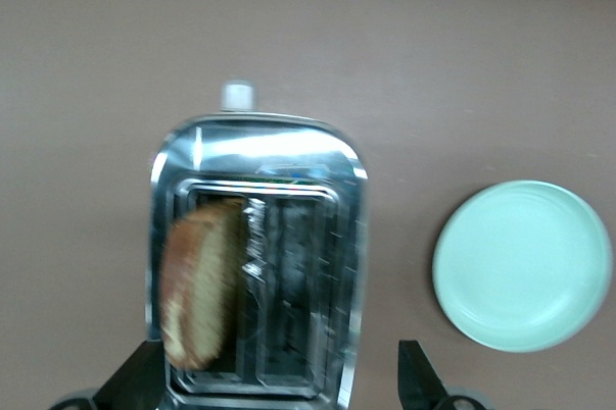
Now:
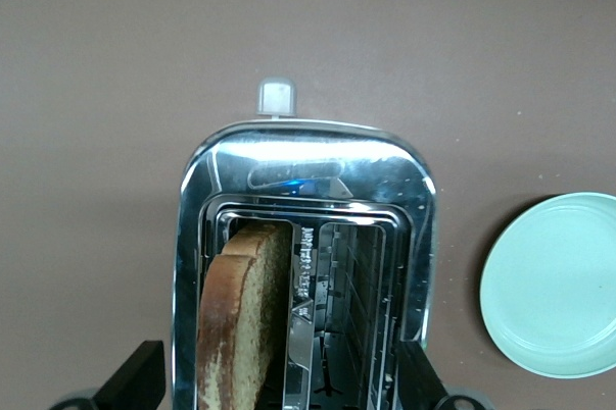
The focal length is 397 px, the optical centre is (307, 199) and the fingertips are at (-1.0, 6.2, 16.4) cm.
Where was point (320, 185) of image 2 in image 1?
[266, 164]
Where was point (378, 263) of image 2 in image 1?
[318, 232]
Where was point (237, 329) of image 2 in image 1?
[195, 277]
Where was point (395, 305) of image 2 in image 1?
[333, 267]
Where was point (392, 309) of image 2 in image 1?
[331, 270]
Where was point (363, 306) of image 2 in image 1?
[308, 268]
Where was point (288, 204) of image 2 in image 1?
[241, 181]
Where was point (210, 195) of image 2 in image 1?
[178, 173]
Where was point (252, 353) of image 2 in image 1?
[214, 306]
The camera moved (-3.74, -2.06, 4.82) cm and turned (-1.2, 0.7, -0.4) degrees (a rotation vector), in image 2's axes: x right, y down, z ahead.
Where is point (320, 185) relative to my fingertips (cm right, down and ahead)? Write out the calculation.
Same point in image 1: (266, 164)
Lens distortion: small
With the camera's turn undone = (266, 164) rotated by (1.2, -0.7, 0.4) degrees = (261, 155)
Disparity in x = 261 - 320 = -59 px
Pixels from centre = 261 - 307 = -46 px
Depth = (focal length * move right - pixels from centre * move ahead) / disparity = (397 * (-3.74) - (-46) * 4.82) / (-59) = (-1484.78 - (-221.72)) / (-59) = -1263.06 / (-59) = 21.4 cm
Right of the camera = (x - centre x) * depth / focal length = (320 - 307) * 21.4 / 397 = 0.7 cm
Down from the camera = (y - centre y) * depth / focal length = (185 - 199) * 21.4 / 397 = -0.8 cm
From the fingertips = (right, down, depth) - fingertips = (0.7, -0.8, 21.4) - (-1.0, 6.2, 16.4) = (1.7, -7.0, 5.0) cm
Between the fingers? no
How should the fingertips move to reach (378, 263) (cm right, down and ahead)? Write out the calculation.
Same point in image 1: (318, 232)
Lens distortion: small
With the camera's turn undone = (318, 232) rotated by (1.2, -0.7, 0.4) degrees = (313, 224)
Disparity in x = 313 - 378 = -65 px
Pixels from centre = 313 - 307 = 6 px
Depth = (focal length * move right - pixels from centre * move ahead) / disparity = (397 * (-3.74) - 6 * 4.82) / (-65) = (-1484.78 - 28.92) / (-65) = -1513.7 / (-65) = 23.3 cm
Right of the camera = (x - centre x) * depth / focal length = (378 - 307) * 23.3 / 397 = 4.2 cm
Down from the camera = (y - centre y) * depth / focal length = (263 - 199) * 23.3 / 397 = 3.8 cm
From the fingertips = (right, down, depth) - fingertips = (4.2, 3.8, 23.3) - (-1.0, 6.2, 16.4) = (5.2, -2.4, 6.9) cm
Between the fingers? no
